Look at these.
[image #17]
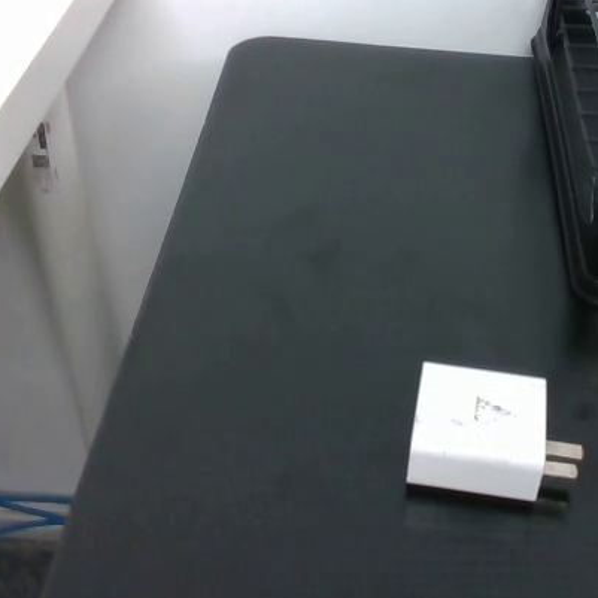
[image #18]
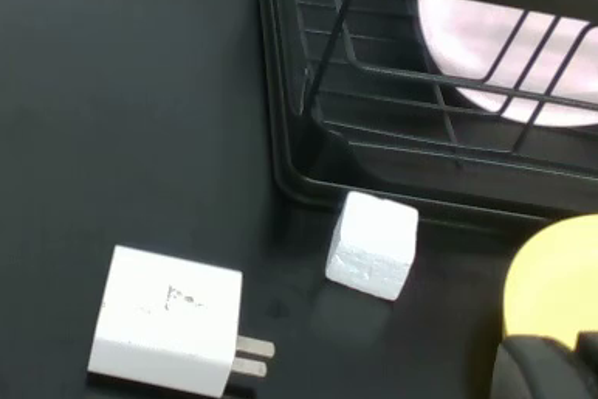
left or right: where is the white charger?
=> left
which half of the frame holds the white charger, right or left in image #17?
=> right
